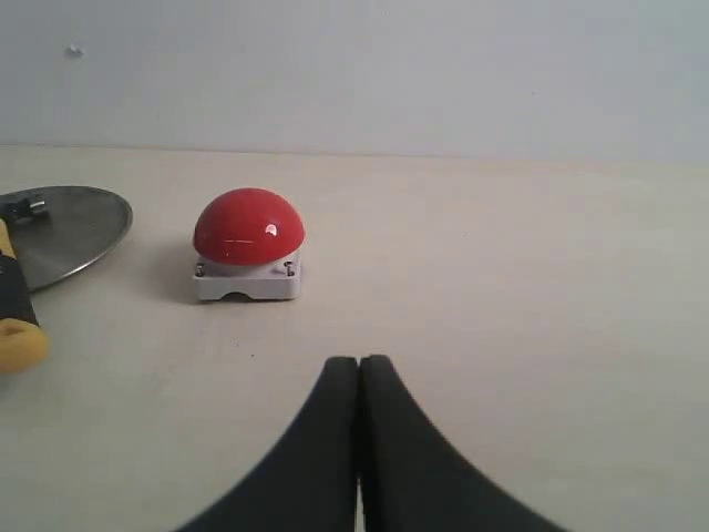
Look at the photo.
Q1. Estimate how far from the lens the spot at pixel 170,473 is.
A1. It's 31.0cm away.

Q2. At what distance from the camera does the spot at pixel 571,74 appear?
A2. About 59.9cm.

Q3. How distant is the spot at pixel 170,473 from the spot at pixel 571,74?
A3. Straight line: 54.5cm.

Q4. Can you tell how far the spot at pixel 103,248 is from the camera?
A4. Approximately 48.6cm.

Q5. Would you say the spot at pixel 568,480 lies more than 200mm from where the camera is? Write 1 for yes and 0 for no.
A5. 1

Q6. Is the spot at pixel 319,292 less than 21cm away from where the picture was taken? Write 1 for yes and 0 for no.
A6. 0

